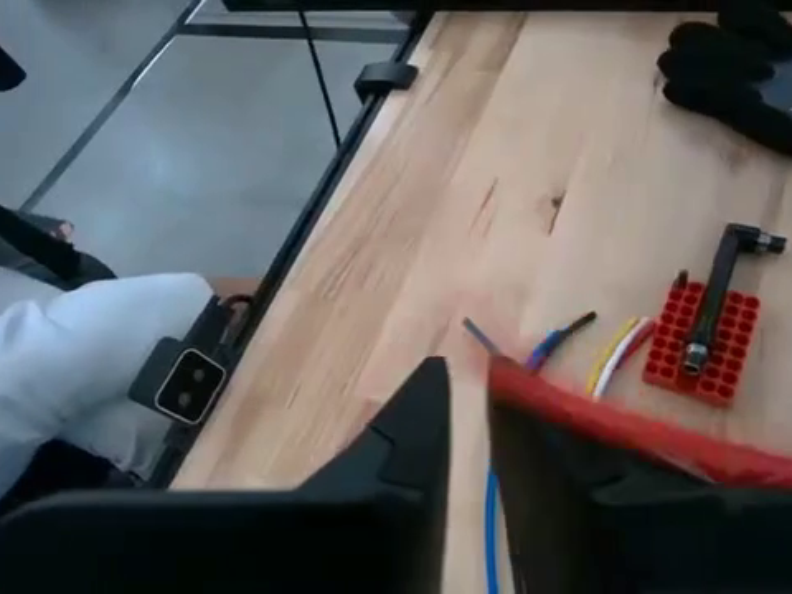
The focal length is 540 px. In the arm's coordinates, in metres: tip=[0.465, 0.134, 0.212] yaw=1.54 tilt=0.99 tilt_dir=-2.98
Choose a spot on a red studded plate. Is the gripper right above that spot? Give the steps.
Red studded plate: pixel (708, 386)
Spot straight below the gripper: (543, 550)
Offset right in the picture ≈ 0.098 m
Offset up in the picture ≈ 0.073 m
Picture right, in the arm's axes = (cos(yaw), sin(yaw)) = (cos(1.54), sin(1.54)) = (0.031, 1.000)
Picture up, in the arm's axes = (-sin(yaw), cos(yaw)) = (-1.000, 0.031)
Move = offset right × picture right + offset up × picture up = 0.098 × (0.031, 1.000) + 0.073 × (-1.000, 0.031) = (-0.070, 0.100) m
Goal = tip + move = (0.465, 0.134) + (-0.070, 0.100) = (0.395, 0.234) m
Distance to move = √((-0.070)² + 0.100²) = 0.122 m
Lined up (within 0.02 m)? 0.122 ≥ 0.02, so no
